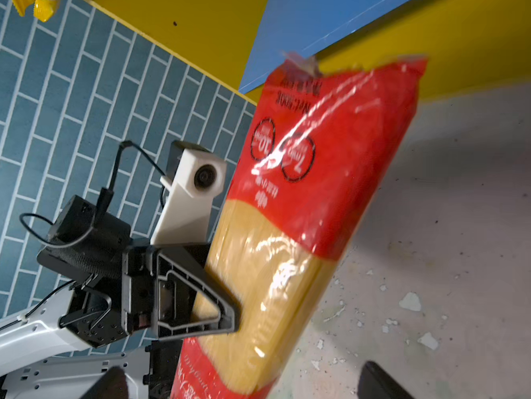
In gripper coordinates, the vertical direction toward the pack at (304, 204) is up.
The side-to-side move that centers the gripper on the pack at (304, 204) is 3.0 centimeters to the right.
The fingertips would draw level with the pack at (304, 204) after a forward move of 4.6 centimeters.
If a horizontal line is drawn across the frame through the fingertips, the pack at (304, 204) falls above it.
